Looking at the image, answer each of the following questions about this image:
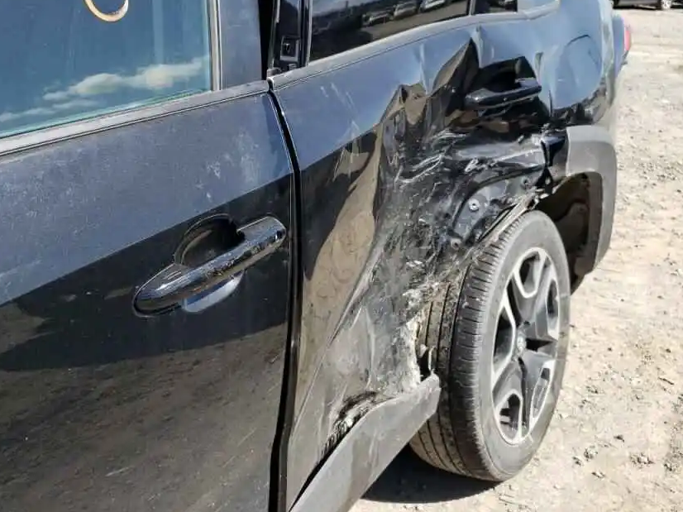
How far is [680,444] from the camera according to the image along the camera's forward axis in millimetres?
3225

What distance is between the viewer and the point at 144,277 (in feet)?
4.40

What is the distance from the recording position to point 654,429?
131 inches

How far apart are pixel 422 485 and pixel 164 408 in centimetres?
172

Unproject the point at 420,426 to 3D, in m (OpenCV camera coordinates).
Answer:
(0.21, 0.45, 2.41)

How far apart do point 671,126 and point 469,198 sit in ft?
21.3

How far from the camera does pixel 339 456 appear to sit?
6.48ft

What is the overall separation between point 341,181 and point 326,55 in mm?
272

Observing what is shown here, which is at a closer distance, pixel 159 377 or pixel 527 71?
pixel 159 377

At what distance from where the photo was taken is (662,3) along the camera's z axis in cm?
2347

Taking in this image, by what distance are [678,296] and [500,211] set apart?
217cm

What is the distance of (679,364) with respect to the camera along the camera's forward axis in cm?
379

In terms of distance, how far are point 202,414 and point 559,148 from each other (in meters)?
1.77

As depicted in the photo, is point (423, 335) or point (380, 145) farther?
point (423, 335)

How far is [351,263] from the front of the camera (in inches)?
75.4

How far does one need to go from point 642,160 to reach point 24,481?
641 cm

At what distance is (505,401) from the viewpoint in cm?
283

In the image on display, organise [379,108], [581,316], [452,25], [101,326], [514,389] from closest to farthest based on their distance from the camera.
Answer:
1. [101,326]
2. [379,108]
3. [452,25]
4. [514,389]
5. [581,316]

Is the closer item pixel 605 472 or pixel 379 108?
pixel 379 108

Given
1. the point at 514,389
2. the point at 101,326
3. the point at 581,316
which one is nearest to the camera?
the point at 101,326

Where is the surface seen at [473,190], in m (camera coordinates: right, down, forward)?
(0.37, -0.18, 2.53)

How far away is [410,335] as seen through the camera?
2.47m

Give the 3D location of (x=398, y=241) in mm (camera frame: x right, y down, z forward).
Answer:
(141, -37, 2221)
